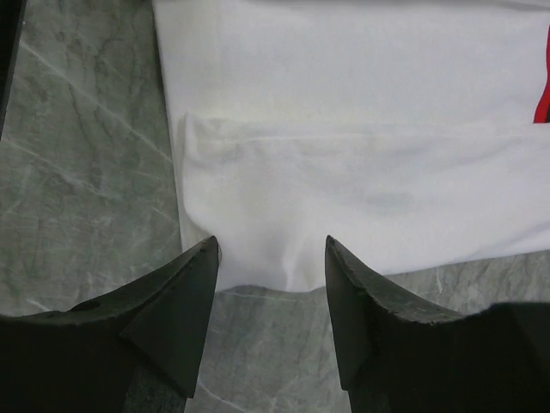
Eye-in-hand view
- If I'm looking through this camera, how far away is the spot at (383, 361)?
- around 6.3 cm
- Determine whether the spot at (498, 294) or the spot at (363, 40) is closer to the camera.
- the spot at (363, 40)
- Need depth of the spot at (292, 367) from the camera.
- around 22.0 cm
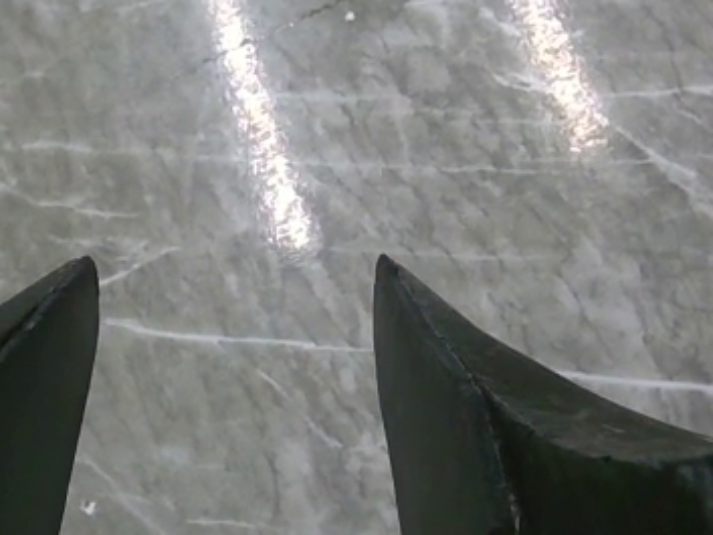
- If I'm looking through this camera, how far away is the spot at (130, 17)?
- around 35.9 cm
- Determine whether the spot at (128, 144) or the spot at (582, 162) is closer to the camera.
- the spot at (582, 162)
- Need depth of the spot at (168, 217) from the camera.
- around 35.0 cm
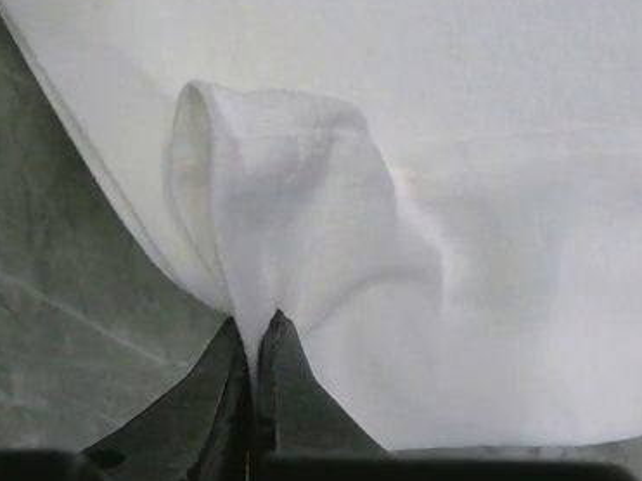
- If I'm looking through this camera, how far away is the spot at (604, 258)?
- around 19.2 cm
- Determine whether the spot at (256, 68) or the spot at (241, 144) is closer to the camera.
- the spot at (241, 144)
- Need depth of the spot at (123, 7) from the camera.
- around 16.7 cm
